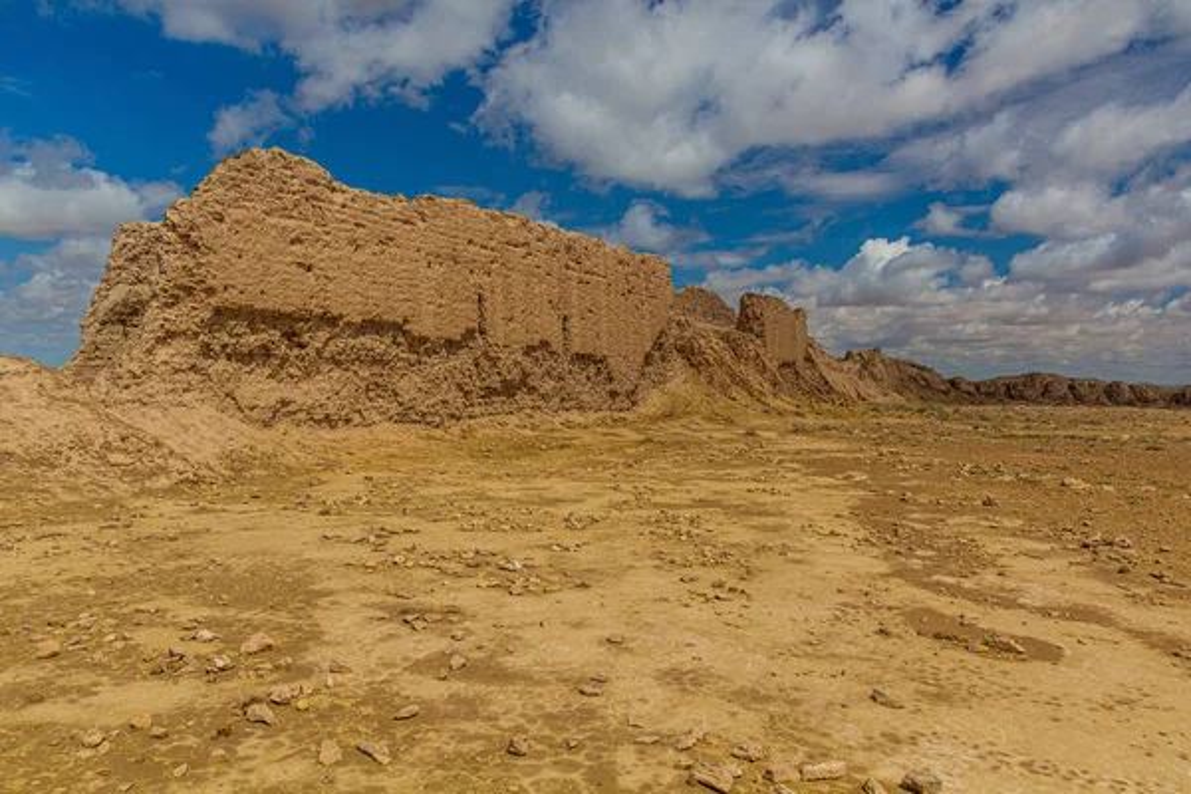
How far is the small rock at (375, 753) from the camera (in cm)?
292.6
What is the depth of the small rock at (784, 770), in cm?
288.7
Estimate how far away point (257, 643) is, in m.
3.96
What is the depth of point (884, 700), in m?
3.60
